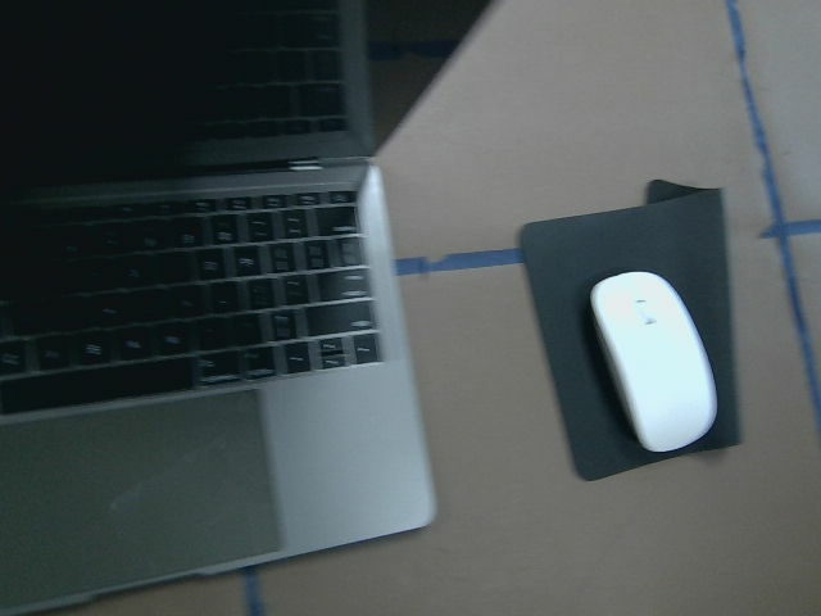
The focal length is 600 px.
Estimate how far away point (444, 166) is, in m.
0.369
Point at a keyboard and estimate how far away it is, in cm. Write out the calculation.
Location: (130, 300)
Edges: (166, 200), (191, 387)
Size in the image = sqrt((191 - 166)^2 + (387 - 200)^2) = 189 px
Real size: about 10.0 cm
Depth = focal length * real size / size in the image = 600 * 10.0 / 189 = 31.7 cm
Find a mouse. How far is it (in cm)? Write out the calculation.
Location: (651, 343)
Edges: (625, 272), (687, 443)
Size in the image = sqrt((687 - 625)^2 + (443 - 272)^2) = 182 px
Real size: about 11.0 cm
Depth = focal length * real size / size in the image = 600 * 11.0 / 182 = 36.3 cm
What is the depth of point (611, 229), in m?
0.386
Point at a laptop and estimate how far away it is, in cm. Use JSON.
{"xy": [209, 404], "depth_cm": 31.4}
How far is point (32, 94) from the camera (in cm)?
22.8
